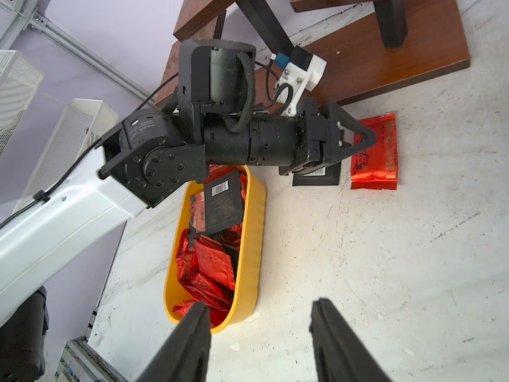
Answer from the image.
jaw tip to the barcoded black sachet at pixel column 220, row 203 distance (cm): 30.9
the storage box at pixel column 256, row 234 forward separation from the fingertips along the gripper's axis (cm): 23.6
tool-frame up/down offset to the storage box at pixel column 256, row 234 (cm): down 15.6
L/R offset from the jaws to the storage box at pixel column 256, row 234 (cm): left 0.6
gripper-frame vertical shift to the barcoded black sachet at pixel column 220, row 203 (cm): down 12.7
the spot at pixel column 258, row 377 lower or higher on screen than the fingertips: lower
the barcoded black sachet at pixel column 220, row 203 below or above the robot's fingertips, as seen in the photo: above
